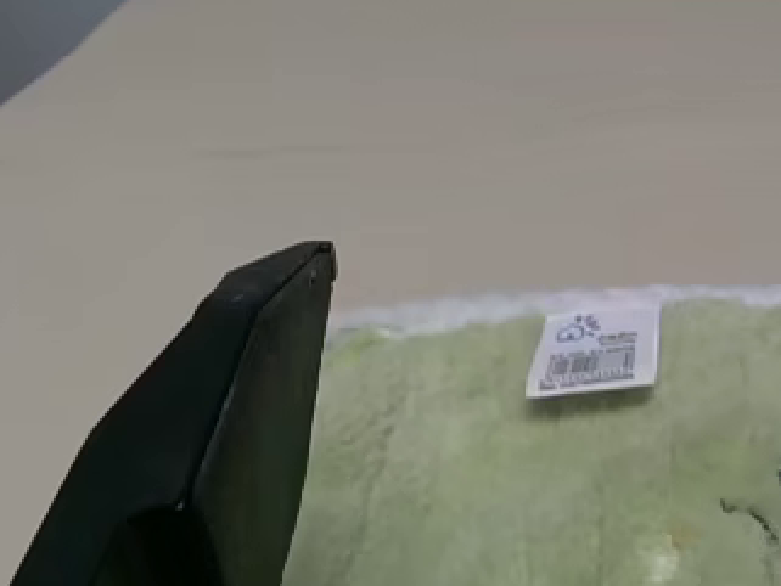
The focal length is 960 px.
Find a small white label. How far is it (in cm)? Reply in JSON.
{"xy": [594, 351], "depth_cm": 19.5}
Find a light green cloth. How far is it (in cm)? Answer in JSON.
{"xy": [614, 492], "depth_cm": 16.6}
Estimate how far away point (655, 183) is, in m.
0.369
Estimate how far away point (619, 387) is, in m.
0.183
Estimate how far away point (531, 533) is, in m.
0.163
